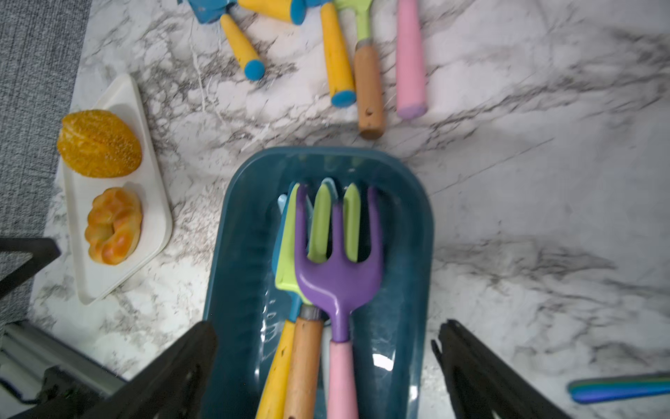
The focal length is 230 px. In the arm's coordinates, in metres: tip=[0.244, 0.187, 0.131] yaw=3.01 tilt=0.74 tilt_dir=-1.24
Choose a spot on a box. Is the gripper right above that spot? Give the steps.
Box: at (236, 254)
Spot straight below the gripper: (376, 295)
Offset right in the picture ≈ -0.121 m
Offset up in the picture ≈ 0.028 m
Picture right, in the arm's axes = (cos(yaw), sin(yaw)) = (cos(3.01), sin(3.01)) = (-0.991, 0.131)
Picture up, in the arm's axes = (-sin(yaw), cos(yaw)) = (-0.131, -0.991)
Move = offset right * picture right + offset up * picture up = -0.121 * (-0.991, 0.131) + 0.028 * (-0.131, -0.991) = (0.116, -0.044) m
Target = tip + move = (0.244, 0.187) + (0.116, -0.044) = (0.360, 0.143) m
Distance to move = sqrt(0.116^2 + (-0.044)^2) = 0.124 m
Lined up (within 0.02 m)? 0.124 >= 0.02, so no
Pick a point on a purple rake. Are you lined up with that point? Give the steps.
Purple rake: at (339, 276)
Spot straight below the gripper: (376, 295)
Offset right in the picture ≈ -0.026 m
Offset up in the picture ≈ 0.014 m
Picture right, in the arm's axes = (cos(yaw), sin(yaw)) = (cos(3.01), sin(3.01)) = (-0.991, 0.131)
Picture up, in the arm's axes = (-sin(yaw), cos(yaw)) = (-0.131, -0.991)
Move = offset right * picture right + offset up * picture up = -0.026 * (-0.991, 0.131) + 0.014 * (-0.131, -0.991) = (0.024, -0.017) m
Target = tip + move = (0.244, 0.187) + (0.024, -0.017) = (0.268, 0.170) m
Distance to move = sqrt(0.024^2 + (-0.017)^2) = 0.029 m
Lined up (within 0.02 m)? 0.029 >= 0.02, so no
